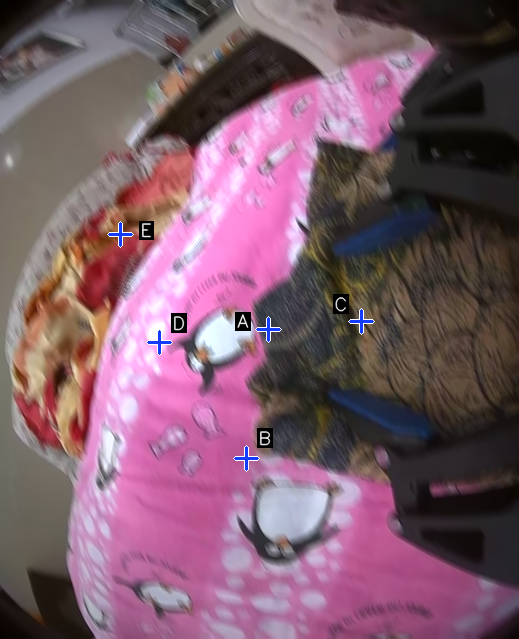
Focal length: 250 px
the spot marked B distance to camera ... 11.6 centimeters
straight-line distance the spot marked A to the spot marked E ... 64.9 centimeters
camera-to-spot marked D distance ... 16.4 centimeters
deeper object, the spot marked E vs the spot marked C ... the spot marked E
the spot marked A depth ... 12.8 centimeters
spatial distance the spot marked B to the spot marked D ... 9.6 centimeters
